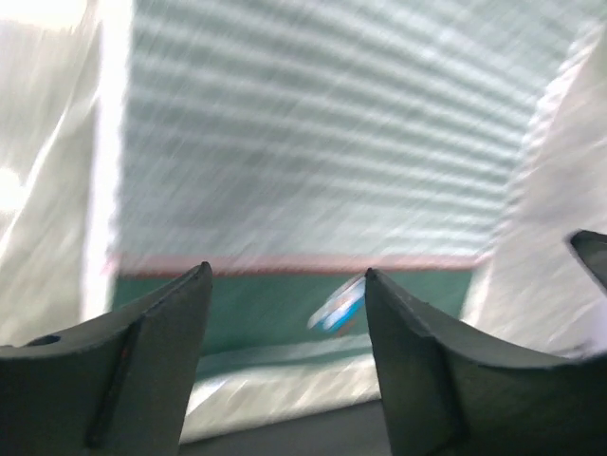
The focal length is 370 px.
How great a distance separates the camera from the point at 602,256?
23.8cm

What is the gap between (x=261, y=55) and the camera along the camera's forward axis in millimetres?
211

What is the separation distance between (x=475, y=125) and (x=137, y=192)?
275 mm

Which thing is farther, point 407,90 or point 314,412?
point 314,412

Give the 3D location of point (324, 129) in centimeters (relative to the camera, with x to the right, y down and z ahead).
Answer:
(1.5, -6.7, 24.7)

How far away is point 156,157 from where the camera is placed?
203mm

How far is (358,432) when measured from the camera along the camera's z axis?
1.285 feet

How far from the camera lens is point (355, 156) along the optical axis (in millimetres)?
266

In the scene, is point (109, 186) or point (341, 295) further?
point (341, 295)

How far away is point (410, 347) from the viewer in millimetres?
87

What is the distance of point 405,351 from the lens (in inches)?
3.57

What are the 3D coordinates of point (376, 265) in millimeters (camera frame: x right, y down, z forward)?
(63, 30, 316)

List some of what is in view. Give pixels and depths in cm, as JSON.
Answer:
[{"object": "towel", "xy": [312, 171], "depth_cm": 25.3}]

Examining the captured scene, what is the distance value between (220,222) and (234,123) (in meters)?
0.06

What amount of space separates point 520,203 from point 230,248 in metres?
0.32

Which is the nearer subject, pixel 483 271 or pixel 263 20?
pixel 263 20

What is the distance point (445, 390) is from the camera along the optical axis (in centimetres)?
6.6

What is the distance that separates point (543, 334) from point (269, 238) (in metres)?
0.51
